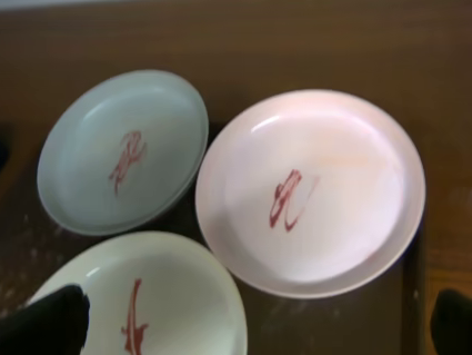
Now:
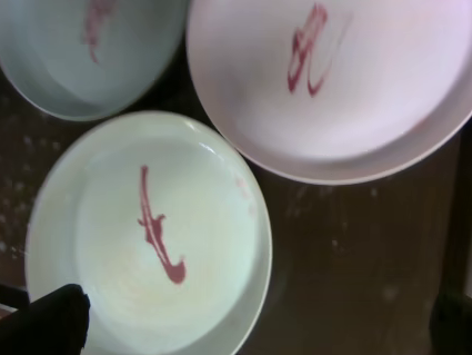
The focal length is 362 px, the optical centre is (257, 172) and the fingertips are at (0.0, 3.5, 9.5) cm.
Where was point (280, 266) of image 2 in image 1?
out of view
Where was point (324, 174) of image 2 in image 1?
[296, 290]
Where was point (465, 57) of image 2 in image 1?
[398, 212]
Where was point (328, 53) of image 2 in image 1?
[301, 202]
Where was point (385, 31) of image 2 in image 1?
[342, 190]
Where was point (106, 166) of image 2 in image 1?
[104, 275]
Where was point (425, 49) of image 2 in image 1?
[370, 204]
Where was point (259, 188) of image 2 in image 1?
[241, 301]
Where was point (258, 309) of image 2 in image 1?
out of view
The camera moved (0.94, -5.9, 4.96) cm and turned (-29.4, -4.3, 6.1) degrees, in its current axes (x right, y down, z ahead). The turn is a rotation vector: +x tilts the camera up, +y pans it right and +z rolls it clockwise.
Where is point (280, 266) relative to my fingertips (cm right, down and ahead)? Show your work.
In image 1: out of view, so can't triangulate
Depth by eye: about 24.2 cm
Right of the camera = (x - centre x) * depth / focal length = (280 - 257) * 24.2 / 362 = 1.5 cm
Down from the camera = (y - centre y) * depth / focal length = (266 - 172) * 24.2 / 362 = 6.3 cm
Offset = (right, down, depth) - fingertips = (1.5, 6.3, 24.2) - (0.0, 3.5, 9.5) = (1.5, 2.8, 14.7) cm
Is that point where the fingertips would close? no
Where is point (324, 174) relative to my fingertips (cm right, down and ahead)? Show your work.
In image 1: (296, 290)
Lens distortion: small
Corrected for the turn = (296, 290) rotated by (29.4, 4.3, -6.1) degrees = (325, 94)
Shift in y = 94 - 174 = -80 px
Pixels from centre = 94 - 172 = -78 px
Depth = (focal length * move down - pixels from centre * move ahead) / shift = (362 * (-5.9) - (-78) * 4.96) / (-80) = (-2135.8 - (-386.88)) / (-80) = -1748.92 / (-80) = 21.9 cm
Right of the camera = (x - centre x) * depth / focal length = (324 - 257) * 21.9 / 362 = 4.1 cm
Down from the camera = (y - centre y) * depth / focal length = (174 - 172) * 21.9 / 362 = 0.1 cm
Offset = (right, down, depth) - fingertips = (4.1, 0.1, 21.9) - (0.0, 3.5, 9.5) = (4.1, -3.4, 12.4) cm
Is that point where the fingertips would close? no
